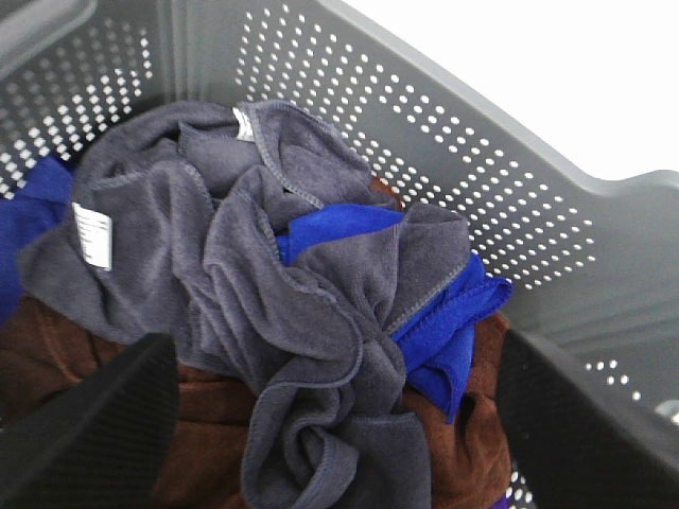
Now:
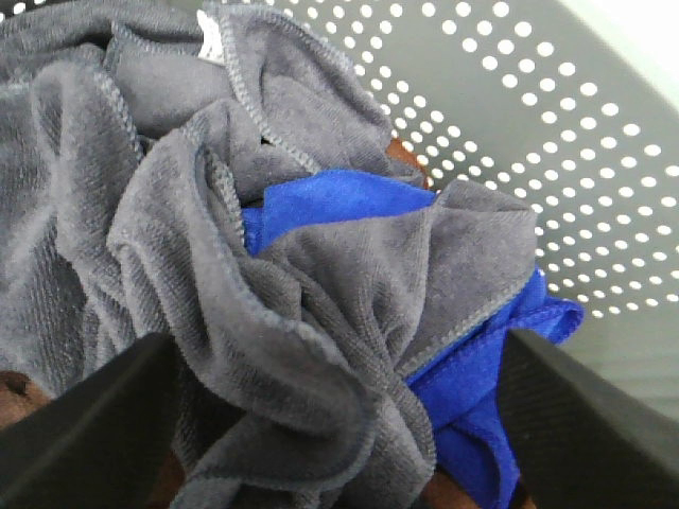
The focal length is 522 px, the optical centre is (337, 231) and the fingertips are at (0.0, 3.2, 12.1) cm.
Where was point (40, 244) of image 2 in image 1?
[162, 269]
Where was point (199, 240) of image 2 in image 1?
[258, 257]
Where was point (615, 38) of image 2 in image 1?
[491, 113]
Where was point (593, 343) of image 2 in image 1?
[531, 307]
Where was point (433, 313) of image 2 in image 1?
[404, 292]
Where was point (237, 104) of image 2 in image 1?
[265, 168]
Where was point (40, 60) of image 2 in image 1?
[142, 156]
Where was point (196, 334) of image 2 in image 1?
[259, 312]
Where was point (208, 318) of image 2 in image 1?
[266, 302]
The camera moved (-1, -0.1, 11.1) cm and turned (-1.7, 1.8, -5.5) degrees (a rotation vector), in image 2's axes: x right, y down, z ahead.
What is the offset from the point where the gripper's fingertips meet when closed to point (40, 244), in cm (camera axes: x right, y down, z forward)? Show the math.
Match in image 1: (162, 269)
Lens distortion: small
Without the rotation = (162, 269) rotated by (1.7, -1.8, 5.5) degrees = (142, 236)
Disparity in x = 142 − 40 = 102 px
Pixels from centre = 142 − 337 = -195 px
Depth = (focal length × move right − pixels from centre × move ahead) ÷ disparity = (522 × (-1) − (-195) × 11.1) ÷ 102 = (-522 − (-2164.5)) ÷ 102 = 1642.5 ÷ 102 = 16.1 cm
Right of the camera ≈ -9.0 cm
Down from the camera ≈ 0.4 cm
Offset = (right, down, depth) − fingertips = (-9.0, 0.4, 16.1) − (0.0, 3.2, 12.1) = (-9.0, -2.8, 4.0) cm
Is that point where the fingertips would close? no
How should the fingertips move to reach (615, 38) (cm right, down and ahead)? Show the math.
Match in image 1: (491, 113)
Lens distortion: small
Without the rotation = (491, 113) rotated by (1.7, -1.8, 5.5) degrees = (486, 112)
Disparity in x = 486 − 615 = -129 px
Pixels from centre = 486 − 337 = 149 px
Depth = (focal length × move right − pixels from centre × move ahead) ÷ disparity = (522 × (-1) − 149 × 11.1) ÷ (-129) = (-522 − 1653.9) ÷ (-129) = -2175.9 ÷ (-129) = 16.9 cm
Right of the camera ≈ 8.9 cm
Down from the camera ≈ -6.1 cm
Offset = (right, down, depth) − fingertips = (8.9, -6.1, 16.9) − (0.0, 3.2, 12.1) = (8.9, -9.3, 4.8) cm
Is that point where the fingertips would close? no
